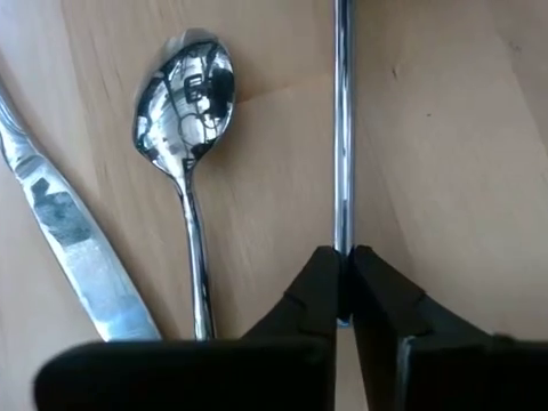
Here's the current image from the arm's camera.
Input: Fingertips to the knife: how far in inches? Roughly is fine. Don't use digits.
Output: three inches
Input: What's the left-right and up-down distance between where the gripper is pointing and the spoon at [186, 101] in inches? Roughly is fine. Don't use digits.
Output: left two inches, then up two inches
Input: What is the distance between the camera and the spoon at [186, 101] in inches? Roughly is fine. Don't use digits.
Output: four inches
